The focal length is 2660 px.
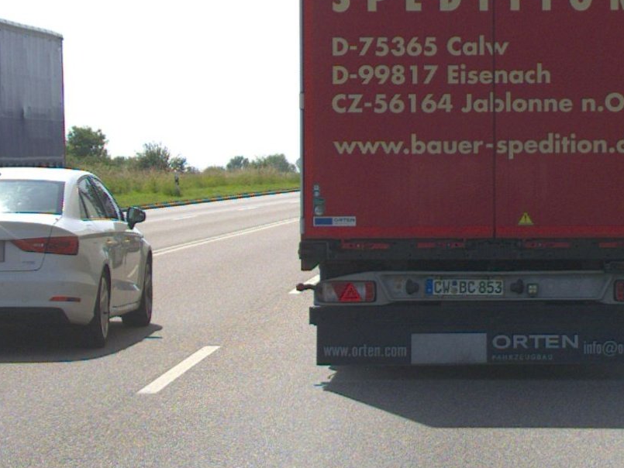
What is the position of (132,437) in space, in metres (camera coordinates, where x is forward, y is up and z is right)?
(14.14, -1.07, -0.95)

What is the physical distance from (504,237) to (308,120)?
57.2 inches

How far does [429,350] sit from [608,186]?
156cm

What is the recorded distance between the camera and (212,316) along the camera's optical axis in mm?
24360

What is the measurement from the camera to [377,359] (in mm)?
17056

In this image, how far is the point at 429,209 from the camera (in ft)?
55.7

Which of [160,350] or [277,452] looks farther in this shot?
[160,350]

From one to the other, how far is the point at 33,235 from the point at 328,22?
3.06 m

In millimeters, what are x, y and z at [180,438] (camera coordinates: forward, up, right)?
(14197, -1077, -700)

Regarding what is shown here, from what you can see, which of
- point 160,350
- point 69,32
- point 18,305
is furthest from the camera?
point 69,32

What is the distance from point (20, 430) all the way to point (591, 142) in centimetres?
439

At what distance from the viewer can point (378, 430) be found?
1437cm

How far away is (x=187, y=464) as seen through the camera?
12875 millimetres

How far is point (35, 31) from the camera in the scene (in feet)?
159

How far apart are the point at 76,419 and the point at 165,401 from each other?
116 cm

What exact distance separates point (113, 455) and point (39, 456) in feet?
1.20

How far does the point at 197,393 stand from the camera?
1665 cm

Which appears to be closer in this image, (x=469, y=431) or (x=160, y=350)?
(x=469, y=431)

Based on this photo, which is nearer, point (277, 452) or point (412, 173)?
point (277, 452)

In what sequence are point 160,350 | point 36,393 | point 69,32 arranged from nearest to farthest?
point 36,393 → point 160,350 → point 69,32

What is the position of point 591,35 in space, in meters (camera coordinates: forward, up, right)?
(16.83, 1.26, 1.77)

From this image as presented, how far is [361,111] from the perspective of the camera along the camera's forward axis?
668 inches

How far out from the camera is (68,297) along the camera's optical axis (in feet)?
61.7
